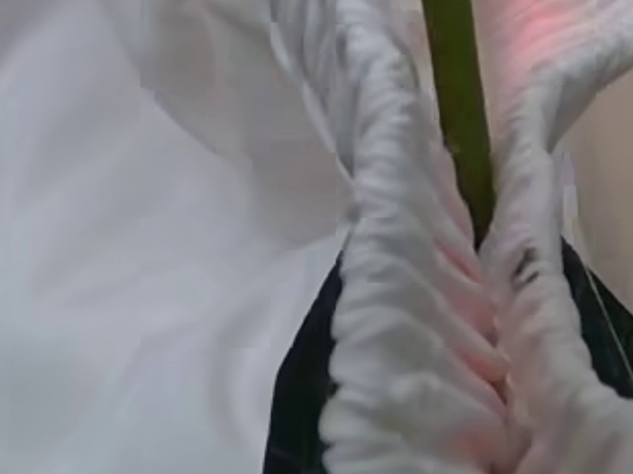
estimated depth of pixel x=263, y=171 (millimetres)	190
pixel x=167, y=283 to pixel x=212, y=230 dist (millimetres)	16
pixel x=167, y=283 depth from viewpoint (millimetres)	188
pixel x=212, y=230 depth (from camera) (millimetres)	192
pixel x=68, y=314 observed depth (millimetres)	188
camera-to-pixel x=285, y=218 distance (millimetres)	187
depth of pixel x=94, y=359 (millimetres)	182
